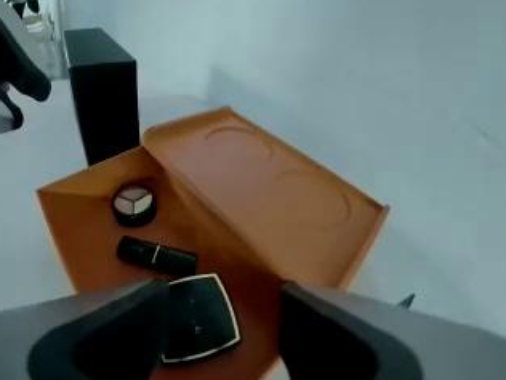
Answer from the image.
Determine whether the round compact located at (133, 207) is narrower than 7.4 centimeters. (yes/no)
Yes
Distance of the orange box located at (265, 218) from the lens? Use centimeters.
20.3 centimeters
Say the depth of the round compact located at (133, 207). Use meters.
0.247 meters
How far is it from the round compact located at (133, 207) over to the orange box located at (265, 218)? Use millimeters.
138 millimeters
